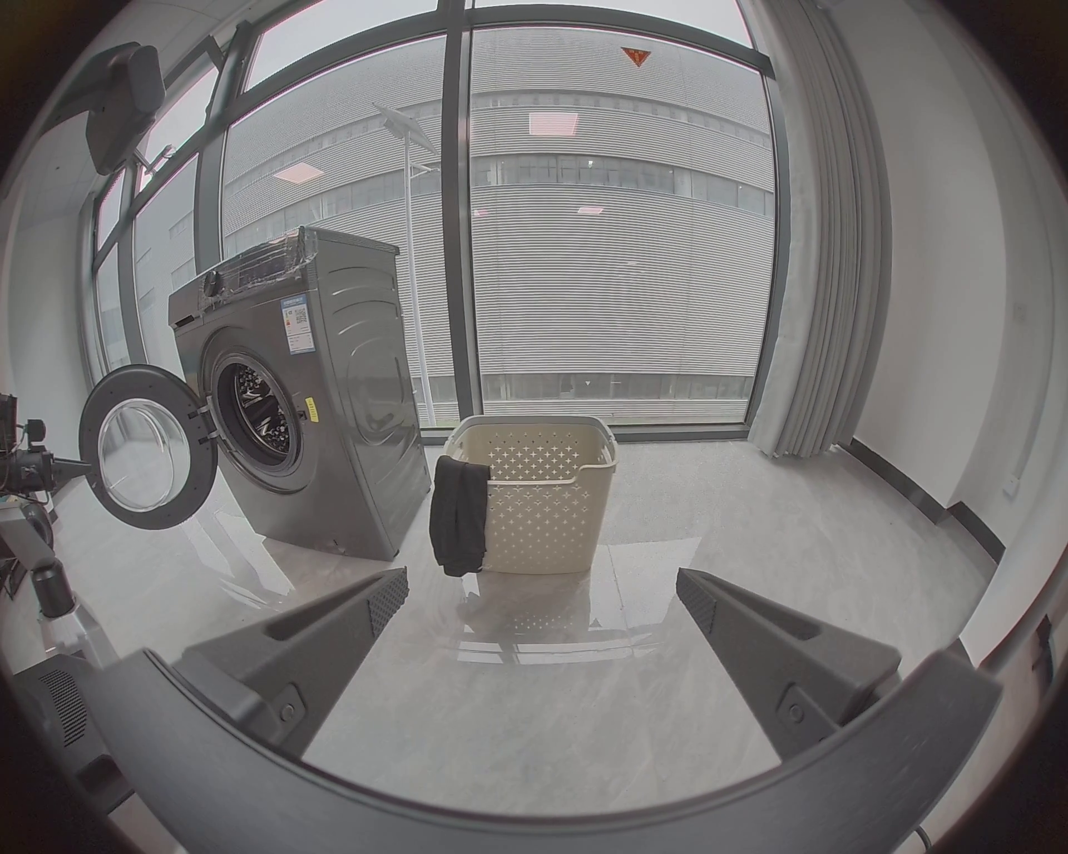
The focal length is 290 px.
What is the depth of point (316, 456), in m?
0.564
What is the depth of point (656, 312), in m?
1.182
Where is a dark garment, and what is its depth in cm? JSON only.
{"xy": [458, 505], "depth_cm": 55.5}
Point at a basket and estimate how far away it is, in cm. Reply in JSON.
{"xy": [550, 467], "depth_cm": 83.1}
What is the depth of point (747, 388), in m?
1.333
